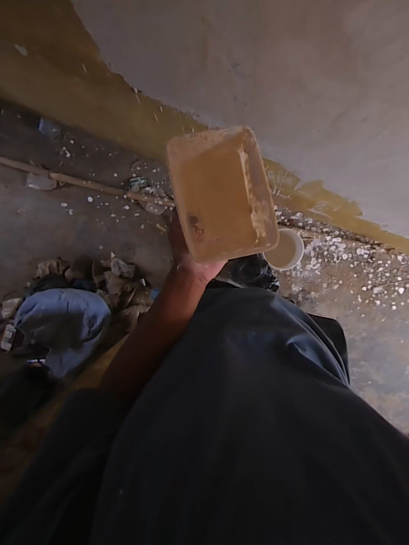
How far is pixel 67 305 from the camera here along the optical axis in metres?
1.171

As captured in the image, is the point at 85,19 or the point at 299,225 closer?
the point at 85,19

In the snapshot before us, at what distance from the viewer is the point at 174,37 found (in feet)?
1.545

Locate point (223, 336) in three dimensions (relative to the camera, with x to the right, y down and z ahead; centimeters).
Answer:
(2.7, 9.2, 38.8)

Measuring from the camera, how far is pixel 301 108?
525mm

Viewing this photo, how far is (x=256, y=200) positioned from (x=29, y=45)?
0.769 metres

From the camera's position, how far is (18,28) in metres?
0.632

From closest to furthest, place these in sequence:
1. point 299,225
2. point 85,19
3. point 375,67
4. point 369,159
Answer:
point 375,67 → point 85,19 → point 369,159 → point 299,225

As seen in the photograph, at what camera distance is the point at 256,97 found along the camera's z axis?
0.546m

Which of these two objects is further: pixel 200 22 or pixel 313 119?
pixel 313 119

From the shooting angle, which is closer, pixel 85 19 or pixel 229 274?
pixel 85 19

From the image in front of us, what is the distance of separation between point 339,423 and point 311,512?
9.2cm

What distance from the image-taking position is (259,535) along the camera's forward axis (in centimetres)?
16.7

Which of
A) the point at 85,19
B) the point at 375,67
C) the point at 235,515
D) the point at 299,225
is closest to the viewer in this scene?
the point at 235,515

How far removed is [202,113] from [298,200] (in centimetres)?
63.1

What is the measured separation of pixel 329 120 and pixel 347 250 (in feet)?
2.955

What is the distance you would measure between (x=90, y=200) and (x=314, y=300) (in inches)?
47.94

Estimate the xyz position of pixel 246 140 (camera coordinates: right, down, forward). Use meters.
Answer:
(0.057, -0.182, 0.370)

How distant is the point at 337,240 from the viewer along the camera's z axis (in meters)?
1.286

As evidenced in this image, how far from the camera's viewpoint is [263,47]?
1.400 feet

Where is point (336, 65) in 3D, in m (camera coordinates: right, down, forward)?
(0.201, -0.317, 0.412)

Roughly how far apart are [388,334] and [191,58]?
4.614ft

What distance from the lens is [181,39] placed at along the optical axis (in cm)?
47.0
